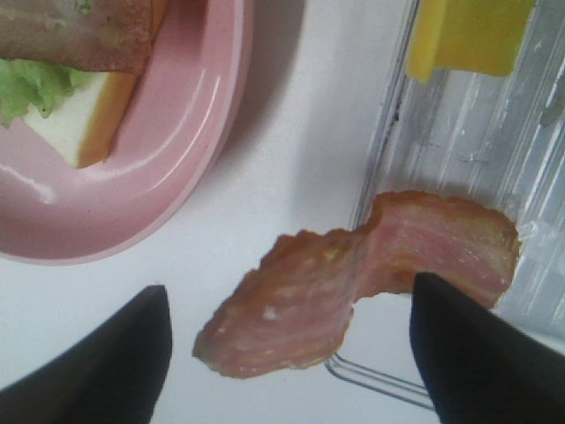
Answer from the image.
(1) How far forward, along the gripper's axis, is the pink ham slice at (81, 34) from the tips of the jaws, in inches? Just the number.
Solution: 2.3
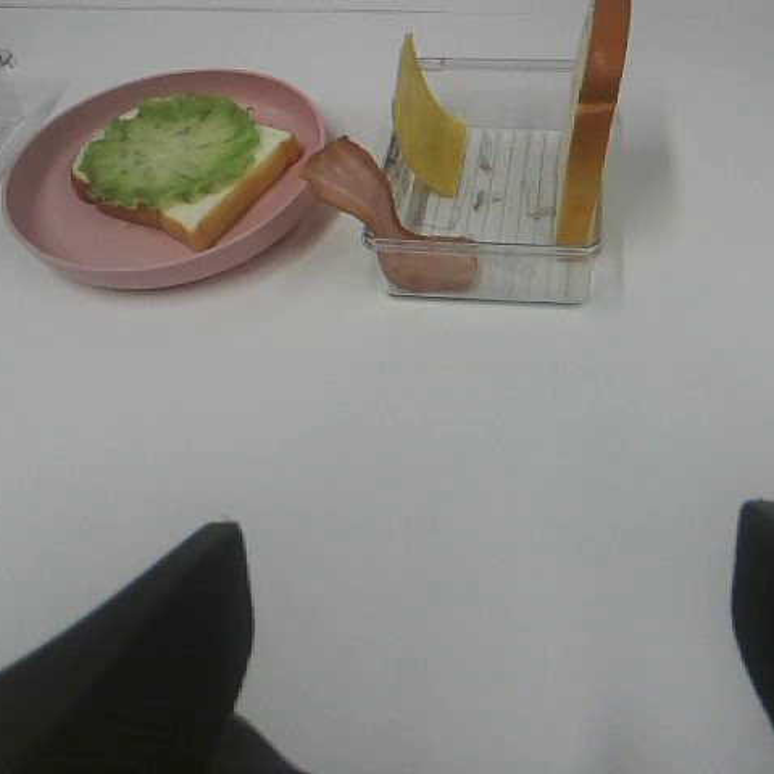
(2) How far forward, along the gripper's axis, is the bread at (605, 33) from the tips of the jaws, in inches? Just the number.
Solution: 12.9
